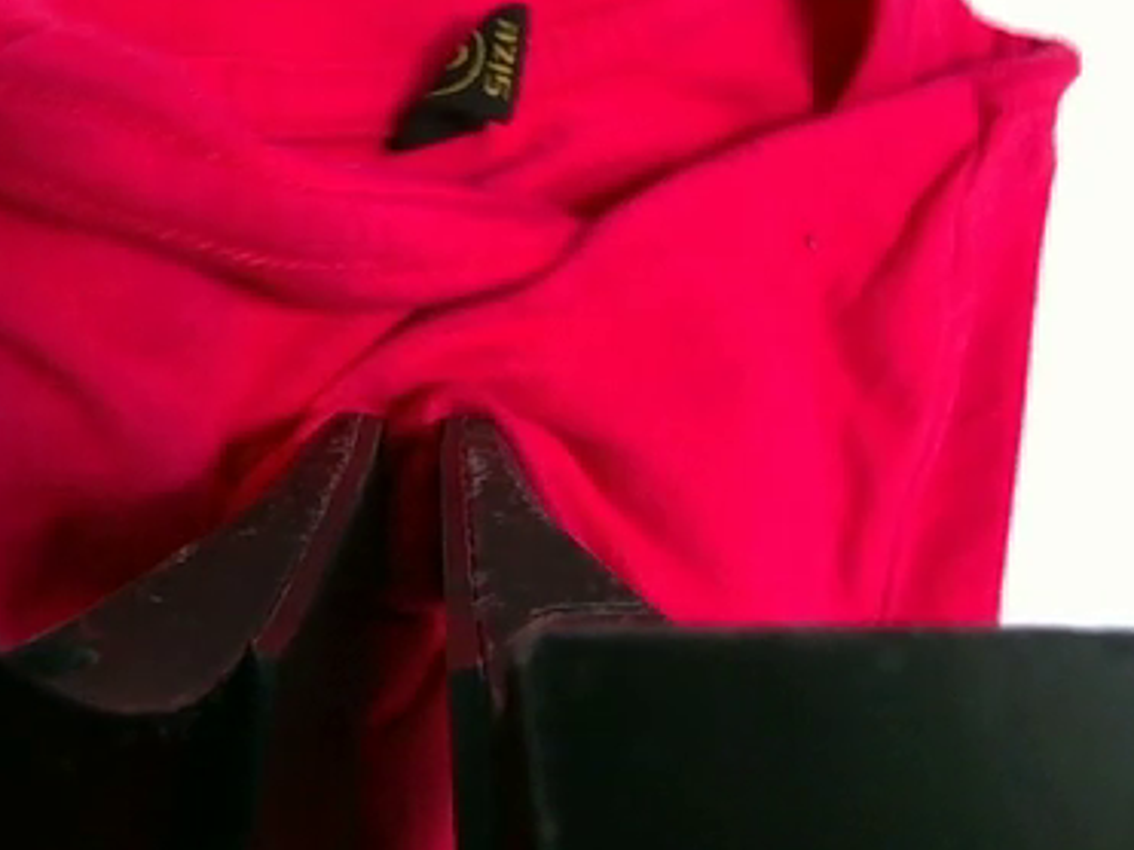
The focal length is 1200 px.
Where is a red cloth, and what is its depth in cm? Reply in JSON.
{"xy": [725, 279], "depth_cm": 18.1}
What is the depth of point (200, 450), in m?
0.139
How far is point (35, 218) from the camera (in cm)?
13.1
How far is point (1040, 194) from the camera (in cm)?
22.7
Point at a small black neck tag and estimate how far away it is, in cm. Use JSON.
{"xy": [475, 96], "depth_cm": 15.7}
